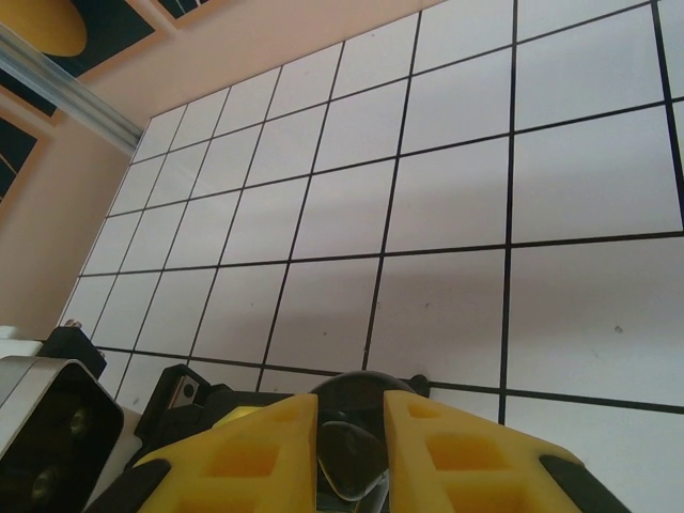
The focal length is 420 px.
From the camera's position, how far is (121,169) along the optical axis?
764 millimetres

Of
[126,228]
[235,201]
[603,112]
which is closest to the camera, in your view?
[603,112]

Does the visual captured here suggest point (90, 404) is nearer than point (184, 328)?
Yes

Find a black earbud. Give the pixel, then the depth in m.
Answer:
[348,457], 0.095 m

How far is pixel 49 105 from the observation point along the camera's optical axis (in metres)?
0.674

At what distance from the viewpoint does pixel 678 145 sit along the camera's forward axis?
0.872 feet

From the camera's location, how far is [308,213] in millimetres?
419

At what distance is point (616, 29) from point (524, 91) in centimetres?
7.7

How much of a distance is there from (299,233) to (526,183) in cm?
20.7

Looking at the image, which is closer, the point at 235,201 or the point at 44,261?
the point at 235,201

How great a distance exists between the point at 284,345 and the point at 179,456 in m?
0.303

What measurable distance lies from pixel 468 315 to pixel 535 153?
0.135m

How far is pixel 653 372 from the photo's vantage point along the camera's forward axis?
0.735ft

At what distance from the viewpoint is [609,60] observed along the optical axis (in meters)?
0.316

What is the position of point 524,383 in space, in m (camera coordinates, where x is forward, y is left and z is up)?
(0.255, -0.111, -0.074)

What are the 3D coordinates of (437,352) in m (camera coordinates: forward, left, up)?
(0.292, -0.066, -0.063)

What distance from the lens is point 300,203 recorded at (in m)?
0.432

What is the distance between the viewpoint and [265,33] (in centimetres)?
53.2
